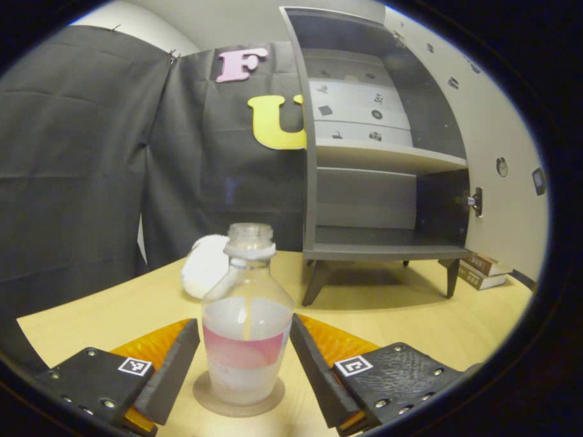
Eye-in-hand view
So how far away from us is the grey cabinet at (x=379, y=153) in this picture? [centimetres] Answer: 34.0
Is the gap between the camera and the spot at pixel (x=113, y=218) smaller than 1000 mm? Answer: Yes
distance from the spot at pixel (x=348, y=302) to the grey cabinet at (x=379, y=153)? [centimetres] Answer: 35.6
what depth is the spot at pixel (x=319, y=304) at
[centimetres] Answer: 41.2
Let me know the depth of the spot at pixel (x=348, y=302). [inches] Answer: 16.5
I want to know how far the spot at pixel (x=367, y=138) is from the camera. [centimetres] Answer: 60.1
